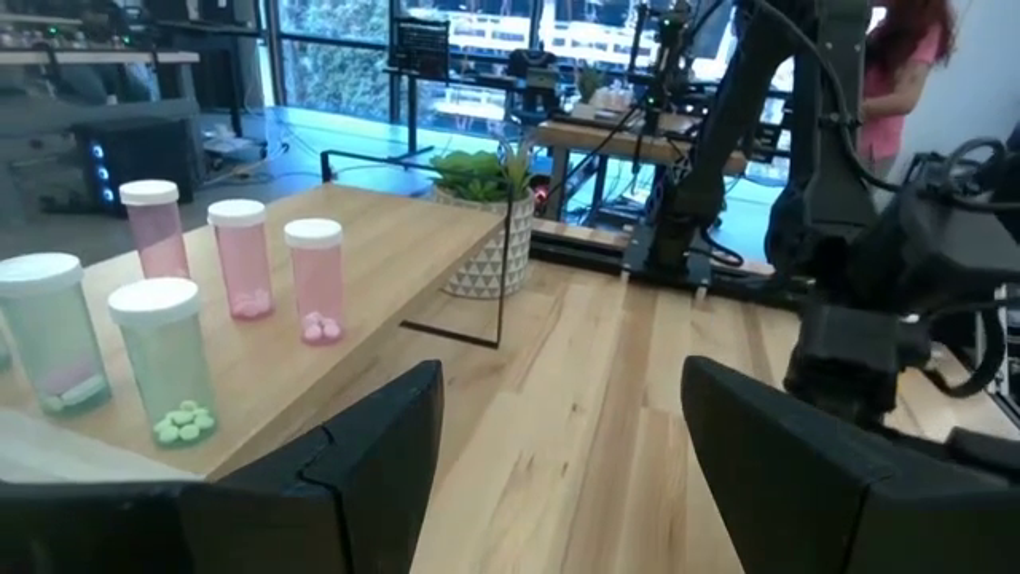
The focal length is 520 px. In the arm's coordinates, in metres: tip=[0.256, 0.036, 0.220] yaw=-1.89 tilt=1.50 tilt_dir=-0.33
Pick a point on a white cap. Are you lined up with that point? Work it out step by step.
White cap: pixel (37, 273)
Going straight down, the gripper lands: below the image
Offset right in the image ≈ -0.182 m
Offset up in the image ≈ 0.079 m
Image right, in the arm's axes = (cos(yaw), sin(yaw)) = (cos(-1.89), sin(-1.89)) = (-0.314, -0.949)
Image up, in the arm's axes = (-sin(yaw), cos(yaw)) = (0.949, -0.314)
Move = offset right × image right + offset up × image up = -0.182 × (-0.314, -0.949) + 0.079 × (0.949, -0.314) = (0.132, 0.148) m
New position = tip + move = (0.256, 0.036) + (0.132, 0.148) = (0.388, 0.184) m
Distance to move = √(0.132² + 0.148²) = 0.198 m
Lined up (within 0.02 m)? 0.198 ≥ 0.02, so no
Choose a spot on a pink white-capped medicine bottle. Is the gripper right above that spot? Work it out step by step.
Pink white-capped medicine bottle: pixel (313, 236)
Going straight down, the gripper lands: below the image
Offset right in the image ≈ -0.105 m
Offset up in the image ≈ 0.142 m
Image right, in the arm's axes = (cos(yaw), sin(yaw)) = (cos(-1.89), sin(-1.89)) = (-0.314, -0.949)
Image up, in the arm's axes = (-sin(yaw), cos(yaw)) = (0.949, -0.314)
Move = offset right × image right + offset up × image up = -0.105 × (-0.314, -0.949) + 0.142 × (0.949, -0.314) = (0.168, 0.055) m
New position = tip + move = (0.256, 0.036) + (0.168, 0.055) = (0.424, 0.091) m
Distance to move = √(0.168² + 0.055²) = 0.177 m
Lined up (within 0.02 m)? 0.177 ≥ 0.02, so no
